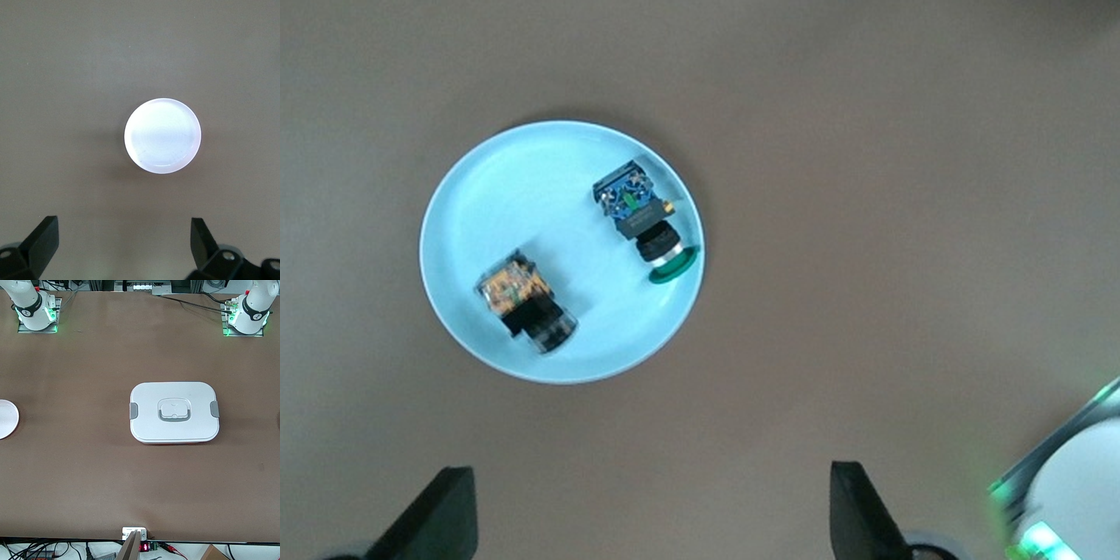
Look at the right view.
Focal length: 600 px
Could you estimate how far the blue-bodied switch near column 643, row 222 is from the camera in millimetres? Close to 387 millimetres.
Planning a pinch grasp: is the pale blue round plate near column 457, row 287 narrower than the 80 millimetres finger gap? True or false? False
